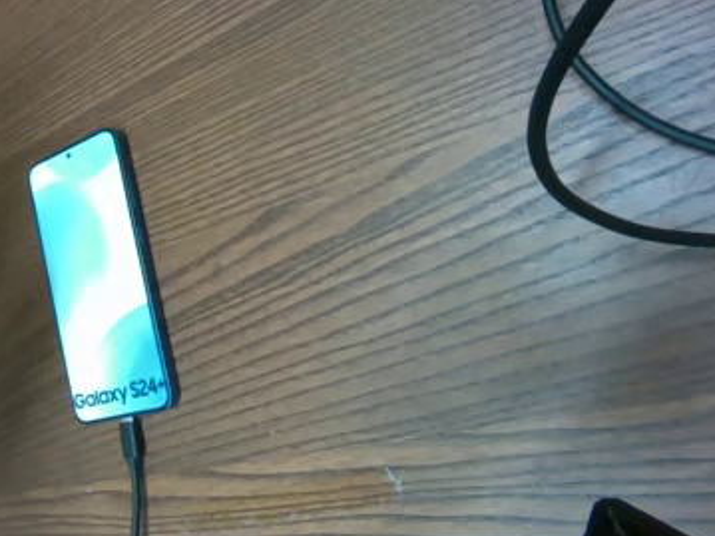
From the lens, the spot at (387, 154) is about 29.4 centimetres away.
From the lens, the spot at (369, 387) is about 29.7 centimetres away.
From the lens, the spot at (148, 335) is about 33.5 centimetres away.
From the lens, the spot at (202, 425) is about 33.2 centimetres away.
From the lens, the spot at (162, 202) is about 34.2 centimetres away.
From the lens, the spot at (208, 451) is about 33.1 centimetres away.
